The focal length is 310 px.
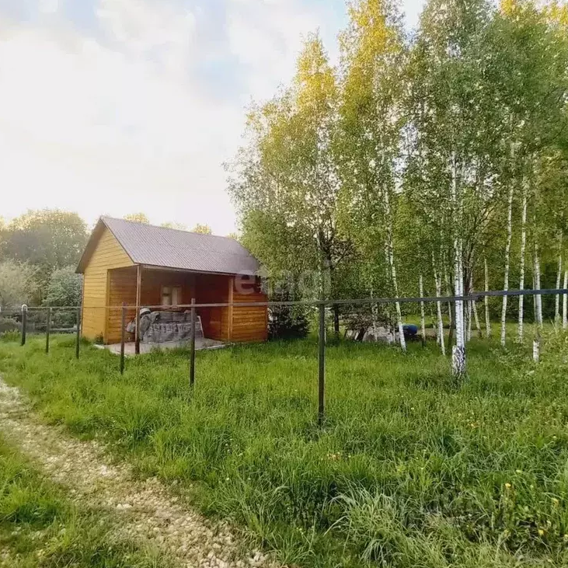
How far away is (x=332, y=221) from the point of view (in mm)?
9841

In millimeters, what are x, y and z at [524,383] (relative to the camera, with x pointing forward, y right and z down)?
(4513, 3540, 1462)

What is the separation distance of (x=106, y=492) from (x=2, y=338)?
39.4 feet

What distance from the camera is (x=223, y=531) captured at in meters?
1.97

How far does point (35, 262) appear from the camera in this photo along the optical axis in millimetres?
24576

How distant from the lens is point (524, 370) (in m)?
4.36

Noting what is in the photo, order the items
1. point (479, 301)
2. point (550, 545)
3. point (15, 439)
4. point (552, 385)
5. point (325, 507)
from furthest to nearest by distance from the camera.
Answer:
point (479, 301), point (552, 385), point (15, 439), point (325, 507), point (550, 545)

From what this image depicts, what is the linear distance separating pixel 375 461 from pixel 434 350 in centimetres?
705

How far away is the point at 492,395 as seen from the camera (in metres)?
3.92

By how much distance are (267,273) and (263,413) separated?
693cm

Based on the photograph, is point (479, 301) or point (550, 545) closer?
point (550, 545)

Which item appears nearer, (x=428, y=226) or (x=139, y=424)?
(x=139, y=424)

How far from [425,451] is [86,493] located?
2.68m

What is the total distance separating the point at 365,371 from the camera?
5.66 m

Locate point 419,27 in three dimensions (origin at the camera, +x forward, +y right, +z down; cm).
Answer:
(659, 292, -554)

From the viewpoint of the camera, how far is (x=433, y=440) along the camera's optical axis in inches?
108

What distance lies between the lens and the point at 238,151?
1144 cm

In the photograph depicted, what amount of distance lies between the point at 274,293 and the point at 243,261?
1749 millimetres

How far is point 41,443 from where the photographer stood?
10.6ft

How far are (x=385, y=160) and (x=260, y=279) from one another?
6024mm

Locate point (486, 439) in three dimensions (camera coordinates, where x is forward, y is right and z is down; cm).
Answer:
(261, 172, 132)

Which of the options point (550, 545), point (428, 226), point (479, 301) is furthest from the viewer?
point (479, 301)

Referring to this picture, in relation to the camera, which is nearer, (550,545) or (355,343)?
(550,545)
